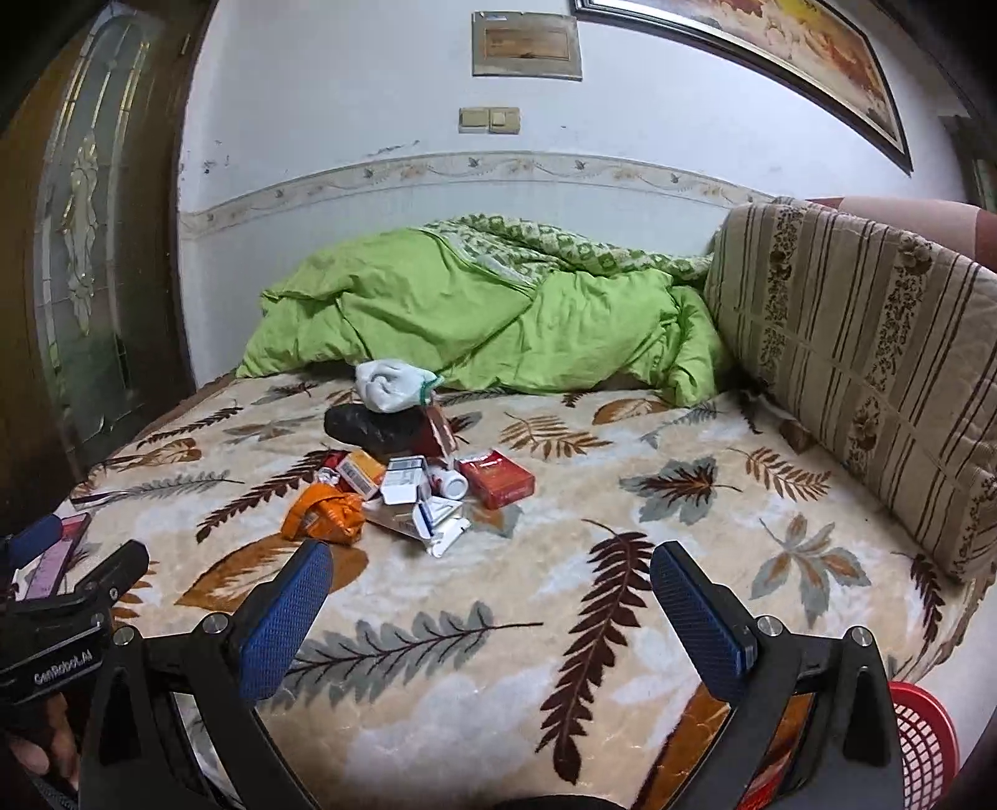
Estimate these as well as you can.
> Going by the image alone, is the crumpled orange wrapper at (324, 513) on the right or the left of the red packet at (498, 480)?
Left
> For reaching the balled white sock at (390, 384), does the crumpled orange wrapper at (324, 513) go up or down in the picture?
Up
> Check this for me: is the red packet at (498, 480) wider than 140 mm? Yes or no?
No
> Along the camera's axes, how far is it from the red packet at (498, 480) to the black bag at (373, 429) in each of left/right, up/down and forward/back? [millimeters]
Left 126 mm / up 53 mm / back 27 mm
